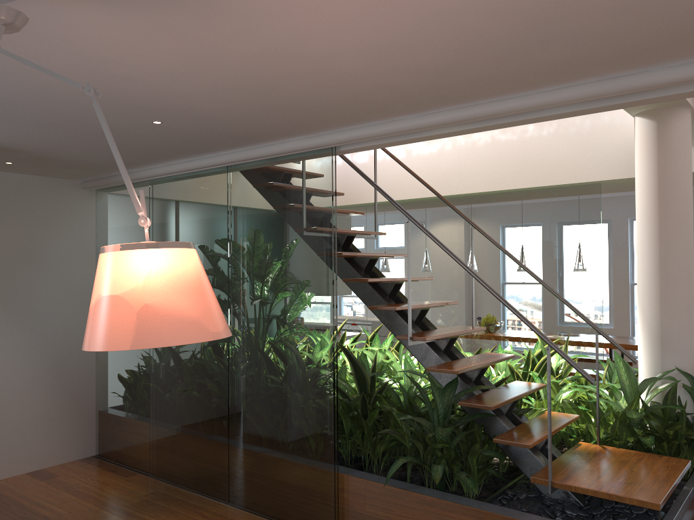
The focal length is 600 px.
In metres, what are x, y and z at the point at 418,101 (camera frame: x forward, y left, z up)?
(2.78, -0.33, 0.74)

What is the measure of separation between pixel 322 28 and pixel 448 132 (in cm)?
130

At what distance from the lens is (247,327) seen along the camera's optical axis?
392 centimetres

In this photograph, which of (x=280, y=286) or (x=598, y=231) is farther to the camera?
(x=598, y=231)

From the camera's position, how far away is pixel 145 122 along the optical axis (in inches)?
124

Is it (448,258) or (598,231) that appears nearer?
(598,231)

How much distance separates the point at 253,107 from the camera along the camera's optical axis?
2861 mm

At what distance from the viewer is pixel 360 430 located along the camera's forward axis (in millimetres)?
3838

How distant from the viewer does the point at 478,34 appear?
200 centimetres

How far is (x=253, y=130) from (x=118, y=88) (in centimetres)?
90

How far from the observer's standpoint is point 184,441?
4.33 meters

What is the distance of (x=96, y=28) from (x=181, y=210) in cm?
251

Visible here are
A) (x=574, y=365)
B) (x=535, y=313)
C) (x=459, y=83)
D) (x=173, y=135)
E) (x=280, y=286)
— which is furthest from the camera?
(x=535, y=313)

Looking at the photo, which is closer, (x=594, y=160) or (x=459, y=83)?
(x=459, y=83)

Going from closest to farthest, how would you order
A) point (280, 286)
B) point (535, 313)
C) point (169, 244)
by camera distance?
point (169, 244)
point (280, 286)
point (535, 313)

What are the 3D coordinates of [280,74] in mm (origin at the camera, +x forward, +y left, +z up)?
(2385, 262, 738)

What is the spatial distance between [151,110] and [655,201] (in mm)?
3042

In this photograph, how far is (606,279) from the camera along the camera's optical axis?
368 inches

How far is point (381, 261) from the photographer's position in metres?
6.28

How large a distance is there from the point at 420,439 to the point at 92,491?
8.29 ft

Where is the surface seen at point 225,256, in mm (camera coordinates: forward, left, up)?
(4065, 823, 25)

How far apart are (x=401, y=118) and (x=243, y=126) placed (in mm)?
853

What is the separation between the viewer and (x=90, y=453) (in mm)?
5121
